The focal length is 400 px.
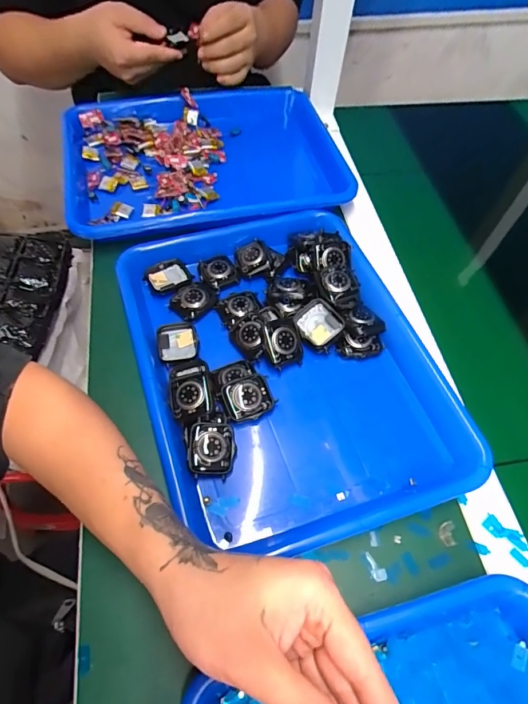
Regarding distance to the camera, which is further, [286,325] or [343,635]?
[286,325]

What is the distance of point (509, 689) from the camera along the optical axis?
243mm

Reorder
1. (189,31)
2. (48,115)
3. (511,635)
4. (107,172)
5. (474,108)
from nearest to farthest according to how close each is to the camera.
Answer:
(511,635) < (107,172) < (189,31) < (474,108) < (48,115)

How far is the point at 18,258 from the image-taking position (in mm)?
564

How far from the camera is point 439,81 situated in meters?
1.22

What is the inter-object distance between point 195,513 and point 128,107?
558 millimetres

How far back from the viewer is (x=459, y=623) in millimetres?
263

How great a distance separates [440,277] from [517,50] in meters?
0.69

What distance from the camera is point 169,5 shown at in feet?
2.85

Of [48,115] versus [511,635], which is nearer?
[511,635]

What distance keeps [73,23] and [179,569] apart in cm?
73.3

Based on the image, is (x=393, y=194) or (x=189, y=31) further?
(x=393, y=194)

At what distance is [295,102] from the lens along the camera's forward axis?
2.016 ft

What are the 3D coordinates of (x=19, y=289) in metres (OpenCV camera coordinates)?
(-0.333, -0.081, 0.541)

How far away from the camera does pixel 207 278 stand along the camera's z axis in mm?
428

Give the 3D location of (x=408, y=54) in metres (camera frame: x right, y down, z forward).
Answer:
(0.376, -0.771, 1.155)

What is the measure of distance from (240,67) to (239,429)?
0.58 meters

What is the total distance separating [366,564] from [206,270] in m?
0.32

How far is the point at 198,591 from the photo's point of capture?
0.19 m

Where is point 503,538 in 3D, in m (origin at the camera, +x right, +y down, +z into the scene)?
(0.187, 0.148, 0.303)

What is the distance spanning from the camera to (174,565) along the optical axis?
19.9cm

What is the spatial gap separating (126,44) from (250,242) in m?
0.37

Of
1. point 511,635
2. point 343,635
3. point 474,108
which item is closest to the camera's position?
point 343,635
